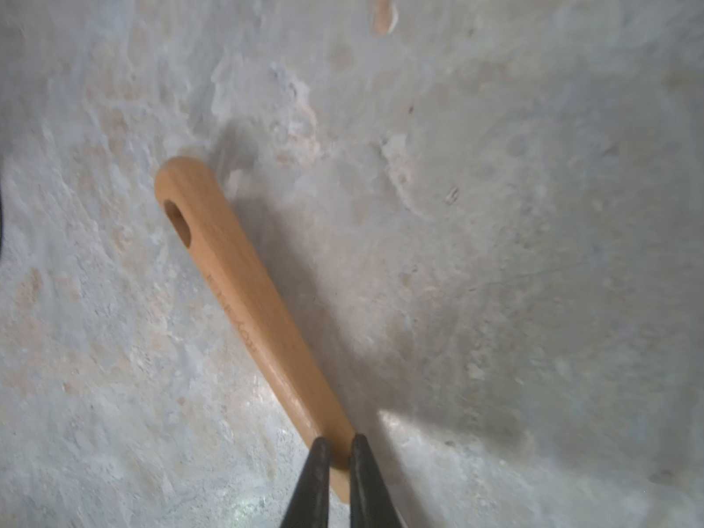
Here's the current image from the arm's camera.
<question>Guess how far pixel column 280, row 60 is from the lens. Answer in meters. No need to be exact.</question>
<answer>Approximately 0.11 meters.</answer>
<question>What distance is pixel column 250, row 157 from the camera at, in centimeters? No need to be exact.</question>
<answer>Approximately 11 centimeters.</answer>
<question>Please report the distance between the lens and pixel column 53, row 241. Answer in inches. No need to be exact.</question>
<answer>Approximately 6 inches.</answer>
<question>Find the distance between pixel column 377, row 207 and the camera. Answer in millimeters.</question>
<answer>Approximately 103 millimeters.</answer>
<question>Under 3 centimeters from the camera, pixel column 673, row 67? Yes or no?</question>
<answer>No.</answer>
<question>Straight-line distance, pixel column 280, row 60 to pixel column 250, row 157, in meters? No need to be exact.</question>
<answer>Approximately 0.03 meters.</answer>
